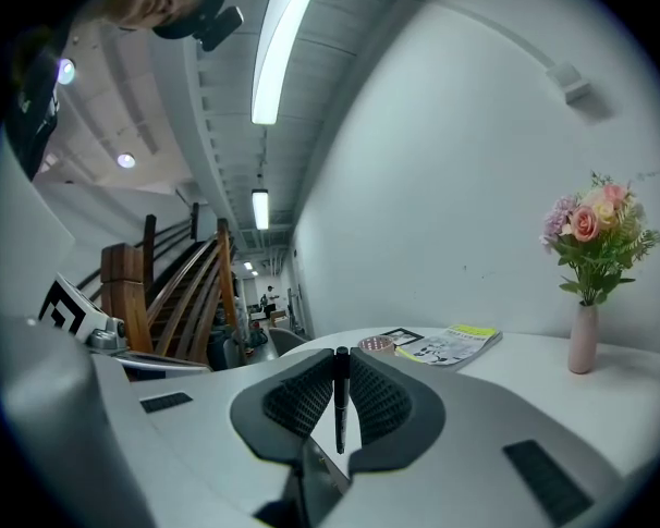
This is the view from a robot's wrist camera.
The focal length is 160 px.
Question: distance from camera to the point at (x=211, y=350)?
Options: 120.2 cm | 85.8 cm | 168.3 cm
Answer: 168.3 cm

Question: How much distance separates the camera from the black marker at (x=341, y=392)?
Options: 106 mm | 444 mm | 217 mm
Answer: 106 mm

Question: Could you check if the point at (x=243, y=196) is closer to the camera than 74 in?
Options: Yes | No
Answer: No

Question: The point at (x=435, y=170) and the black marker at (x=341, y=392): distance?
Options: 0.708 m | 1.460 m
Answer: 0.708 m

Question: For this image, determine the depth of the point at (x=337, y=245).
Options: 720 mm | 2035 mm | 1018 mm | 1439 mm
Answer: 1439 mm

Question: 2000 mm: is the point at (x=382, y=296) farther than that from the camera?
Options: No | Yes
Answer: No

